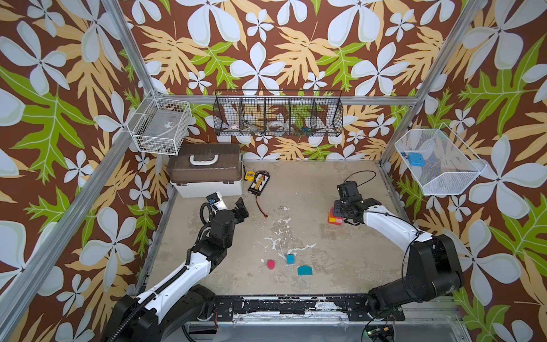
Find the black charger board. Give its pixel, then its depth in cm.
(262, 177), 112.7 cm
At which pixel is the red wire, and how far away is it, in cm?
(265, 215), 100.0 cm
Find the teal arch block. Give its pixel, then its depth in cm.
(303, 270), 85.1 cm
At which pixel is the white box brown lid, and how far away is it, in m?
(222, 167), 0.890 m
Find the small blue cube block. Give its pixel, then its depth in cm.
(291, 259), 86.9 cm
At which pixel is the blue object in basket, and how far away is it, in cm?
(417, 159), 87.4 cm
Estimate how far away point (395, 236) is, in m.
0.528
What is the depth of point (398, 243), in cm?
52.1
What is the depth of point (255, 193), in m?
1.074
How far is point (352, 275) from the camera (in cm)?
83.7
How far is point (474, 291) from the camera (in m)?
0.693
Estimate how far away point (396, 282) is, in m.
0.567
